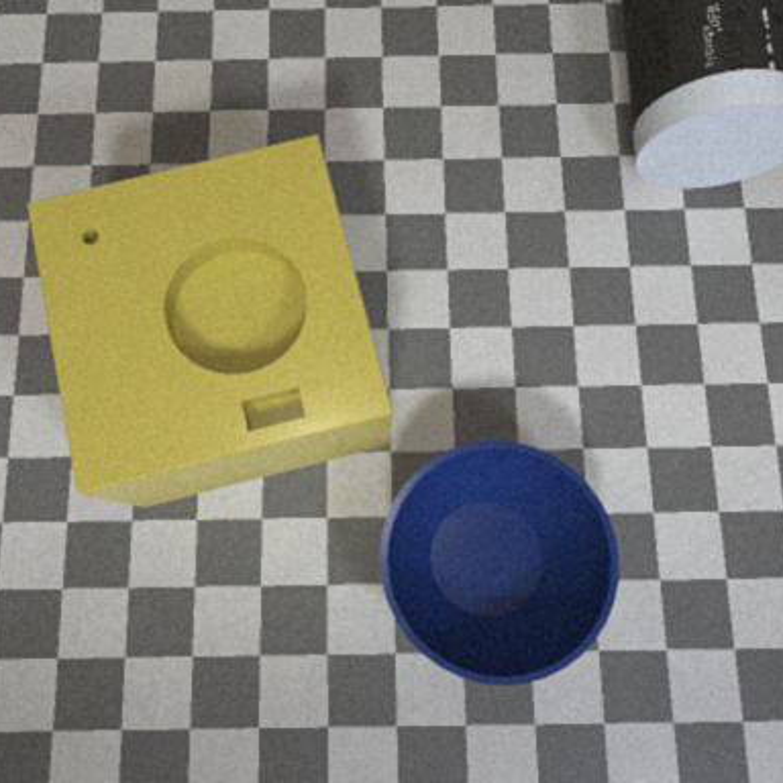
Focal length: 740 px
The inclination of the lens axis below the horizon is 78 degrees.
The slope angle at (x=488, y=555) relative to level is 0 degrees.
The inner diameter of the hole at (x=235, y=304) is 5 cm.
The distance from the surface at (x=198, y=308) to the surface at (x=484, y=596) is 17 cm.
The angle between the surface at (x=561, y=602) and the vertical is 36 degrees.
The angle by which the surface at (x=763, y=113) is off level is 88 degrees.
